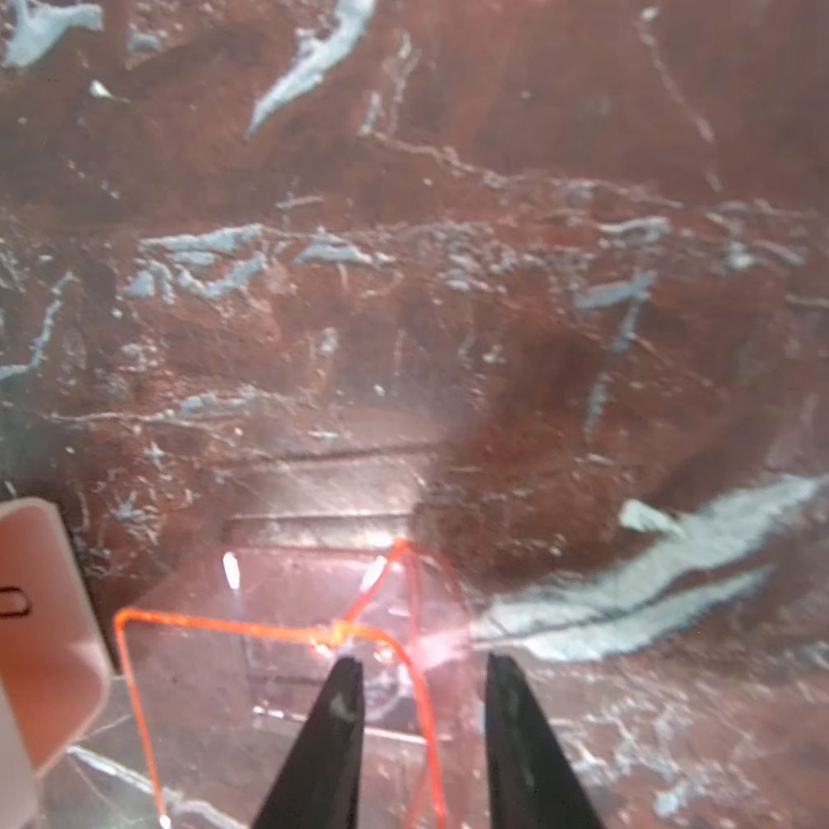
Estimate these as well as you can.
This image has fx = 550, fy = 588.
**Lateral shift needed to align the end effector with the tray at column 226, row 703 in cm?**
Best guess: 5.0 centimetres to the left.

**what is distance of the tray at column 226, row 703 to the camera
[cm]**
It's about 14.0 centimetres away.

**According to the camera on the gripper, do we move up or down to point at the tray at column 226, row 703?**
Nudge it down.

